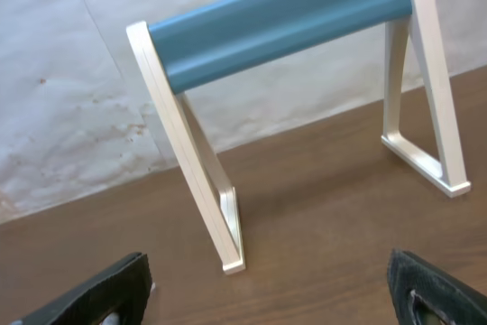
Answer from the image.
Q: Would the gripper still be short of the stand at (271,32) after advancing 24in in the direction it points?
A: Nope.
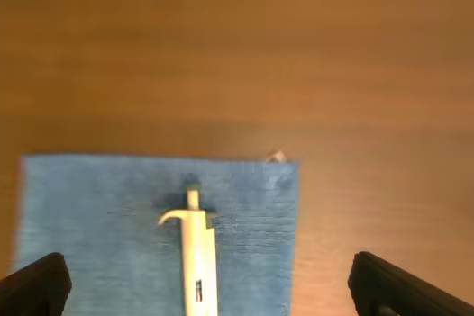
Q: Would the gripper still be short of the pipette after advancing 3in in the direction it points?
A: Yep.
